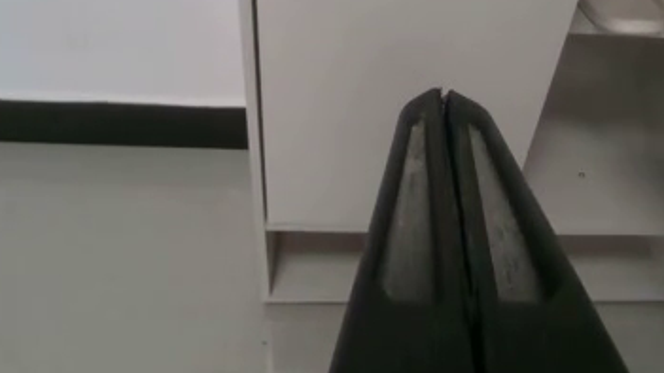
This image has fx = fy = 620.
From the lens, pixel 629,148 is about 76.1 cm away.
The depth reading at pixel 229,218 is 84.0 cm.
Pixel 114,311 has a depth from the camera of 75.3 cm.
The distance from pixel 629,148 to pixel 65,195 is 73.8 cm.
